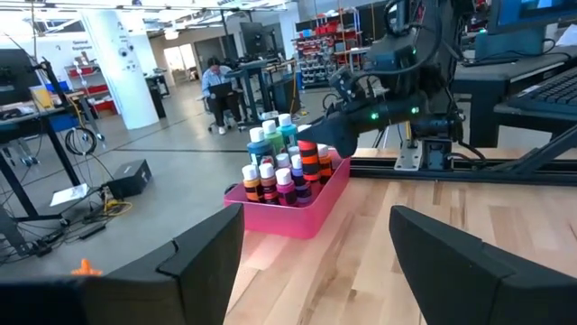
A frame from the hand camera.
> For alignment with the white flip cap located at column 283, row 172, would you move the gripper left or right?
left
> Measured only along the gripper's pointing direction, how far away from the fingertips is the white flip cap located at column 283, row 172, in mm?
roughly 407 mm
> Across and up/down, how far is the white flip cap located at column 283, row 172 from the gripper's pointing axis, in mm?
left 26 mm, then down 142 mm
